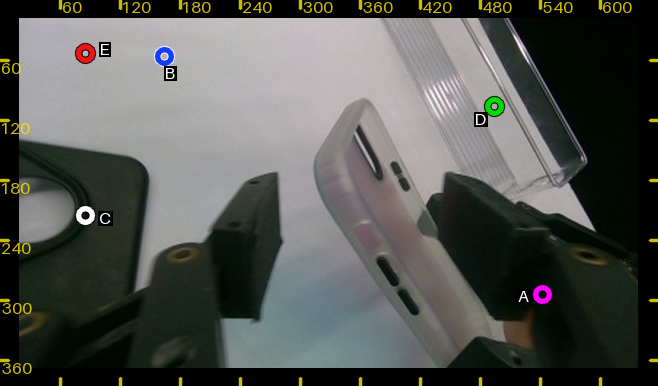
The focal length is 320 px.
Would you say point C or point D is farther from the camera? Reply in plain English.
As for point C and point D, the farther away is point D.

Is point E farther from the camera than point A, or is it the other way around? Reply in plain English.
In this photo, of point E and point A, the more distant one is point E.

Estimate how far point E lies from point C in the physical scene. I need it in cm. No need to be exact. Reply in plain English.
distance from point C to point E is roughly 10 cm

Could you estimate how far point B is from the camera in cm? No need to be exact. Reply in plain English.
Point B lies at roughly 20 cm from the camera.

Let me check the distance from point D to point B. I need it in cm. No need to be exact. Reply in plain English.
The segment joining point D and point B has a length of 38 cm.

